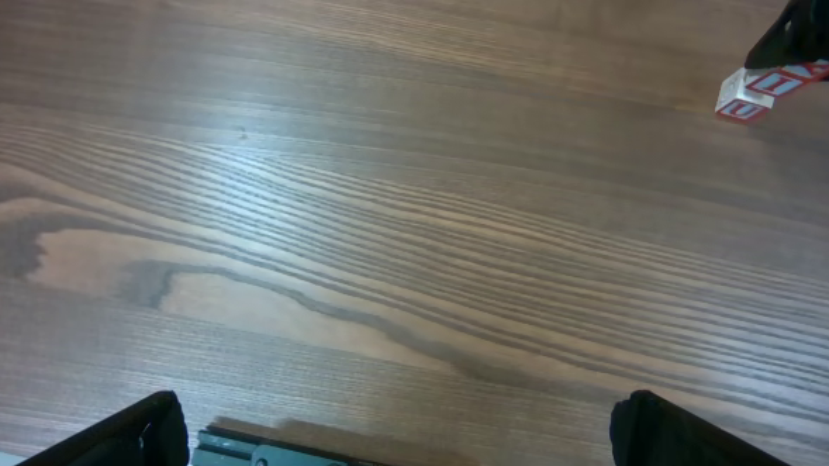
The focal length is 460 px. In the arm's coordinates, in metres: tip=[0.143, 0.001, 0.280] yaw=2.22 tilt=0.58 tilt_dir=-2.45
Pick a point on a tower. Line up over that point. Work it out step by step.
Tower: at (760, 93)
Spot straight below the gripper: (414, 337)
Gap right in the picture ≈ 0.285 m
Gap up in the picture ≈ 0.203 m
Picture right, in the arm's axes = (cos(yaw), sin(yaw)) = (cos(2.22), sin(2.22)) = (-0.605, 0.797)
Picture up, in the arm's axes = (-sin(yaw), cos(yaw)) = (-0.797, -0.605)
Move = gap right × picture right + gap up × picture up = 0.285 × (-0.605, 0.797) + 0.203 × (-0.797, -0.605) = (-0.334, 0.104) m
Goal = tip + move = (0.143, 0.001) + (-0.334, 0.104) = (-0.191, 0.105) m
Distance to move = √((-0.334)² + 0.104²) = 0.350 m
Lined up before the move (within 0.02 m)? 0.350 ≥ 0.02, so no
